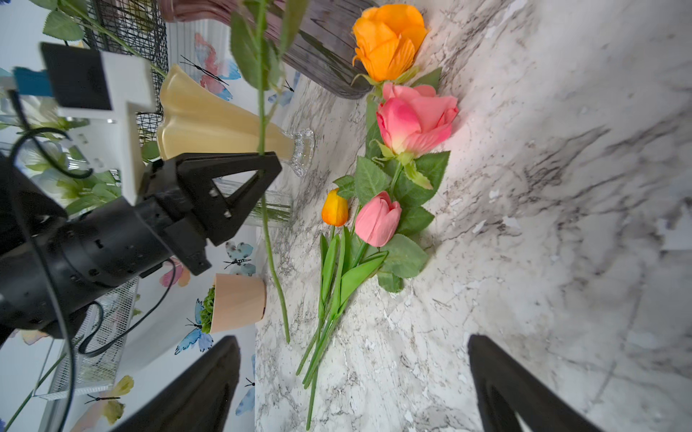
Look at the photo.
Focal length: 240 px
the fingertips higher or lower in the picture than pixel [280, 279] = Lower.
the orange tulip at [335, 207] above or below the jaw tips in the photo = Above.
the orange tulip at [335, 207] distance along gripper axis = 21.2 centimeters.
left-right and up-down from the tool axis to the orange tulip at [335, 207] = Left 1.9 centimeters; down 4.1 centimeters.
